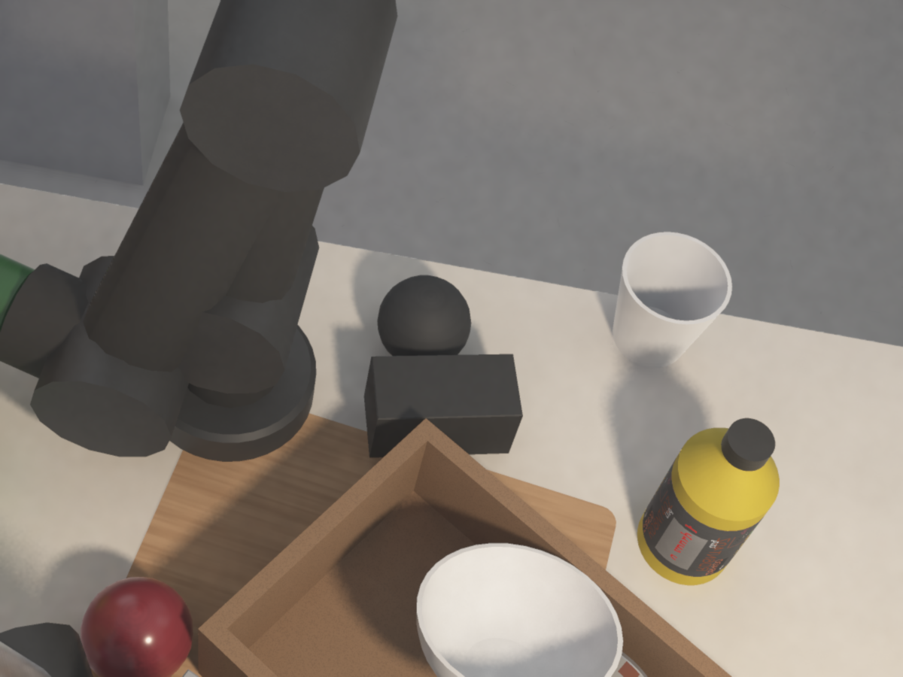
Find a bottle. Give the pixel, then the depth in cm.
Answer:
(709, 502), 88.2 cm

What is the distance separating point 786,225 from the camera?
241.5cm

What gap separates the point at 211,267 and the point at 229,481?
0.216 metres

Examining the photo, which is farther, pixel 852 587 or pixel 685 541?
pixel 852 587

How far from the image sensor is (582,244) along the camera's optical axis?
2.328m

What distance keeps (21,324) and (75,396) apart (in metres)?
0.058

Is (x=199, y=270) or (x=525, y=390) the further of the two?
(x=525, y=390)

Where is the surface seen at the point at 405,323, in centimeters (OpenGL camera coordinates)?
(-3.2, 1.1, -98.3)

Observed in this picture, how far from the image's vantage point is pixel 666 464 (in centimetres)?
101.8

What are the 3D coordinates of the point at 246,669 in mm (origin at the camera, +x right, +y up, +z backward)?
(-117, -190, -816)

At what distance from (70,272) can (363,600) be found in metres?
0.327

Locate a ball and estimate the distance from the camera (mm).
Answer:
(424, 318), 980 mm

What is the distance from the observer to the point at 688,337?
3.329 feet

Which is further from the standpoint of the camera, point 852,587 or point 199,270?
point 852,587

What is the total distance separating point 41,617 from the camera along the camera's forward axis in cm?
89.2

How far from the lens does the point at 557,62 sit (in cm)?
254.3

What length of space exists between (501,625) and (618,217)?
1.557 meters

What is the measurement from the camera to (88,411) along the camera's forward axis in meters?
0.878

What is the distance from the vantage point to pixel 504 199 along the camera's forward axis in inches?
92.73
